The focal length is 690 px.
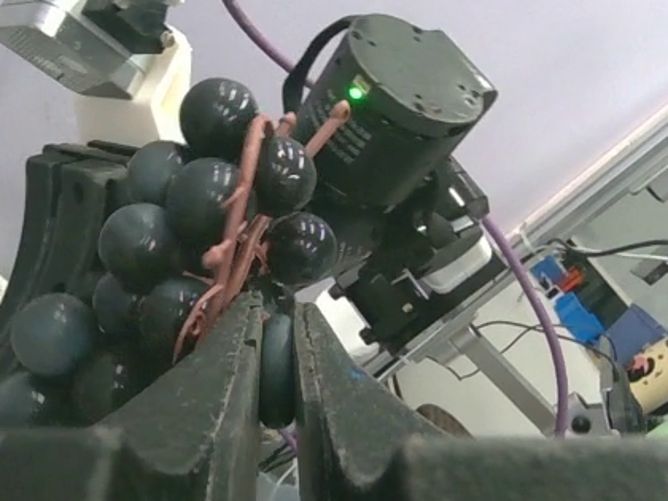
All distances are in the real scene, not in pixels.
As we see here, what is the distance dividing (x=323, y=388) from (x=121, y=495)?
6.0 centimetres

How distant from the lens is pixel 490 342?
912 mm

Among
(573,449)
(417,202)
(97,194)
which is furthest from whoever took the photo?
(417,202)

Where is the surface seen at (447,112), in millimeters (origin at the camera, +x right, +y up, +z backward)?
(39, 48, -240)

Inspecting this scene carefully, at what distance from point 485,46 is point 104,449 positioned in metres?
0.733

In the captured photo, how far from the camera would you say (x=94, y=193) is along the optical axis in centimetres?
20.6

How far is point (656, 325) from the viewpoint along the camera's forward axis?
2957 mm

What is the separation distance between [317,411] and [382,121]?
0.536 ft

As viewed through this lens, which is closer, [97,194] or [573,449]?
[573,449]

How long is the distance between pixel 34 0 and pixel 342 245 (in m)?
0.149

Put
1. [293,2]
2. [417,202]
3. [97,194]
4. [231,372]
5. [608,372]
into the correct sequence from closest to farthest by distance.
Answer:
[231,372] < [97,194] < [417,202] < [293,2] < [608,372]

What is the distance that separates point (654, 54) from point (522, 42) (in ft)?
0.475

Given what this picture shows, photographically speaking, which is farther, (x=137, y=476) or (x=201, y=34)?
(x=201, y=34)

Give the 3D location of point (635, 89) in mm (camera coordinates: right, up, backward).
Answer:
(323, 173, -757)

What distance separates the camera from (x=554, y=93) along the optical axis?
747 mm

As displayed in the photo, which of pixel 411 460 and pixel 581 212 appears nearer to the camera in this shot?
pixel 411 460

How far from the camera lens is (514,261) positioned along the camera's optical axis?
476mm

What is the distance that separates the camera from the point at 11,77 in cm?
67.3

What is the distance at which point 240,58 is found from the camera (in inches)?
27.27

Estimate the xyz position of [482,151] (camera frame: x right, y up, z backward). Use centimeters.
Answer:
(16.3, 10.9, -77.1)

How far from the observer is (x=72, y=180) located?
0.701ft

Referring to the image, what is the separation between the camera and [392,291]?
572mm

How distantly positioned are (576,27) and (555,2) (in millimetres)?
37
